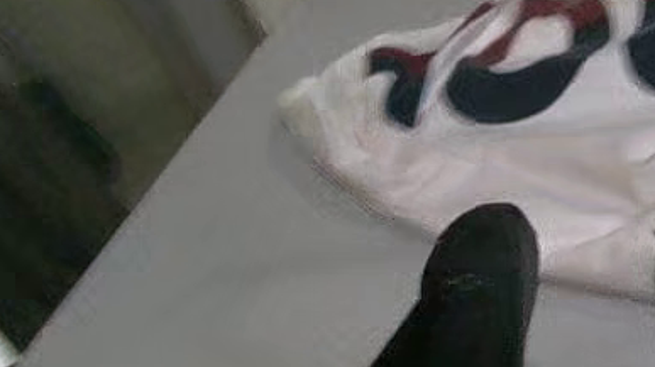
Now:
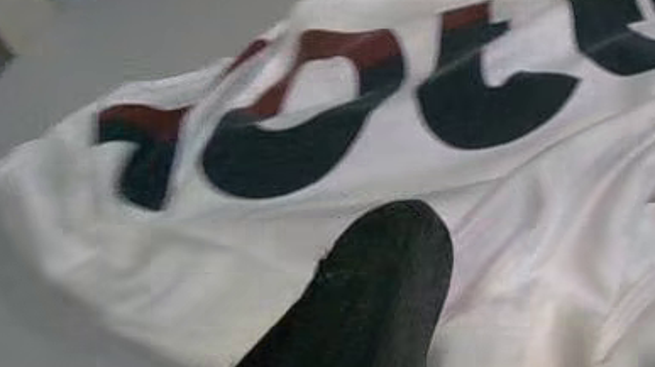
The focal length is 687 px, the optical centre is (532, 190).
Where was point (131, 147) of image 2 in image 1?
[392, 79]
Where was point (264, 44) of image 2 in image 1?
[491, 6]
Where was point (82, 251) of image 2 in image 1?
[360, 153]
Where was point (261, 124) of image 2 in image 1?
[489, 68]
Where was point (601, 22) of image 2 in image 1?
out of view
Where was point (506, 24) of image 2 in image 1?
out of view
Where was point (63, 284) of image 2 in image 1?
[349, 175]
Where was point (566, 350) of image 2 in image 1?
out of view
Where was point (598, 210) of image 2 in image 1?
out of view
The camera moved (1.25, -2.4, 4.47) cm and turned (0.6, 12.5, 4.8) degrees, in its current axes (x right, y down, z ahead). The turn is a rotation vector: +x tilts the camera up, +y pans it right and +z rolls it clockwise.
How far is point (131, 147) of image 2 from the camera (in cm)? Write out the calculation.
In image 1: (392, 79)
Lens distortion: small
Corrected for the turn = (392, 79) rotated by (-0.6, -12.5, -4.8) degrees = (217, 98)
Parallax in x = 217 - 131 = 86 px
Pixels from centre = 217 - 532 = -315 px
Depth = (focal length * move right - pixels from centre * move ahead) / parallax = (687 * 1.25 - (-315) * 4.47) / 86 = (858.75 - (-1408.05)) / 86 = 2266.8 / 86 = 26.4 cm
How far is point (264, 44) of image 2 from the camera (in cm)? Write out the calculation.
In image 1: (491, 6)
Lens distortion: small
Corrected for the turn = (491, 6) rotated by (-0.6, -12.5, -4.8) degrees = (321, 17)
Parallax in x = 321 - 264 = 57 px
Pixels from centre = 321 - 532 = -211 px
Depth = (focal length * move right - pixels from centre * move ahead) / parallax = (687 * 1.25 - (-211) * 4.47) / 57 = (858.75 - (-943.17)) / 57 = 1801.92 / 57 = 31.6 cm
